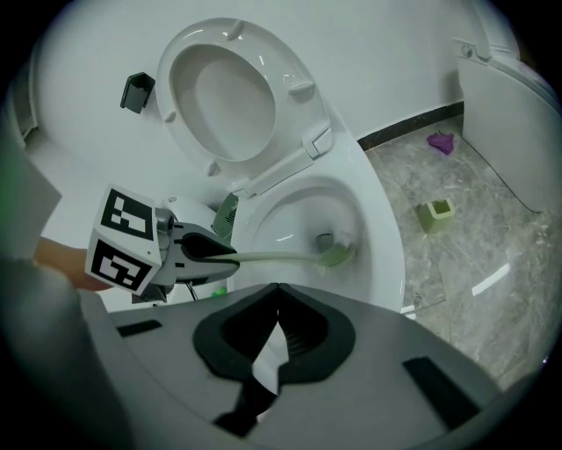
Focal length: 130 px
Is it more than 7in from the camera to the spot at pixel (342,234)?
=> yes
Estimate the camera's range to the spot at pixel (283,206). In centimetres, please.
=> 39.8cm or so.
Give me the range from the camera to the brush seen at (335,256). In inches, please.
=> The camera is 11.1in from the brush seen at (335,256).
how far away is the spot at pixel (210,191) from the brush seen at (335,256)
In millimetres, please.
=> I get 990mm.
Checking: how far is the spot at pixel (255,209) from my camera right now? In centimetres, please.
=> About 35.7cm.
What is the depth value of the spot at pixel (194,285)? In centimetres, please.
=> It's 14.8cm away.
